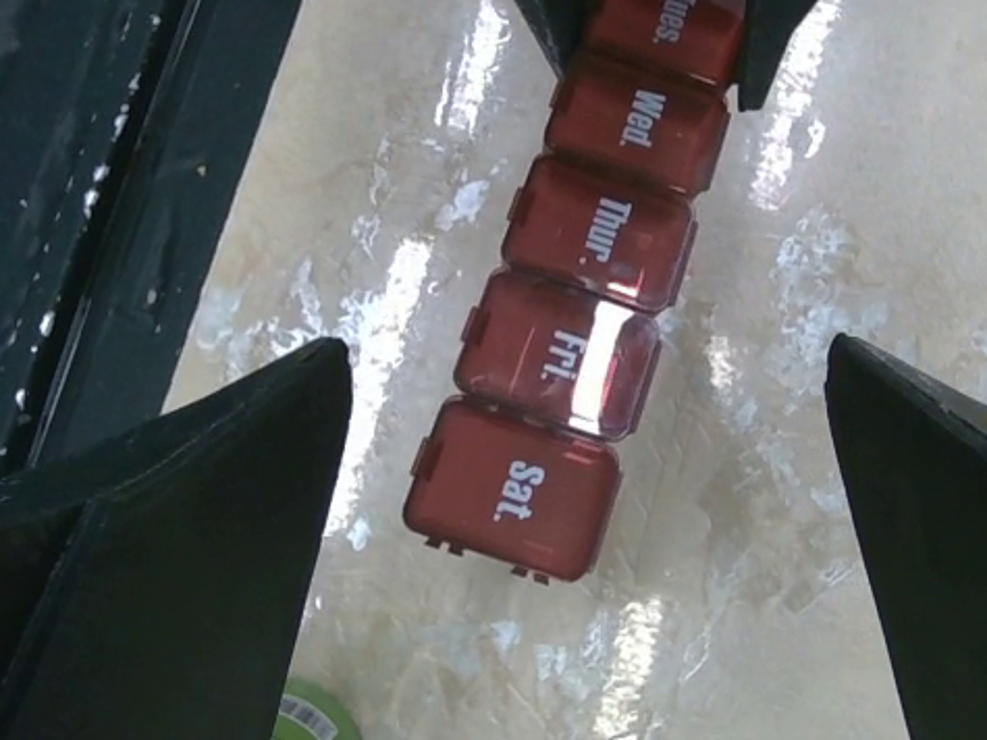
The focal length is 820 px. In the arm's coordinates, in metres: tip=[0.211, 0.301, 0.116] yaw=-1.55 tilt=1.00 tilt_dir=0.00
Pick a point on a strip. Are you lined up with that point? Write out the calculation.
Strip: pixel (599, 235)
Where the gripper would land if lowered vertically: (585, 356)
Error right in the picture ≈ 0.004 m
Error up in the picture ≈ 0.026 m
Picture right, in the arm's axes = (cos(yaw), sin(yaw)) = (cos(-1.55), sin(-1.55)) = (0.021, -1.000)
Picture up, in the arm's axes = (-sin(yaw), cos(yaw)) = (1.000, 0.021)
Move = error right * picture right + error up * picture up = 0.004 * (0.021, -1.000) + 0.026 * (1.000, 0.021) = (0.026, -0.003) m
New position = tip + move = (0.211, 0.301) + (0.026, -0.003) = (0.237, 0.298) m
Length of the move = sqrt(0.026^2 + (-0.003)^2) = 0.026 m
Lined up (within 0.02 m)? 0.026 >= 0.02, so no
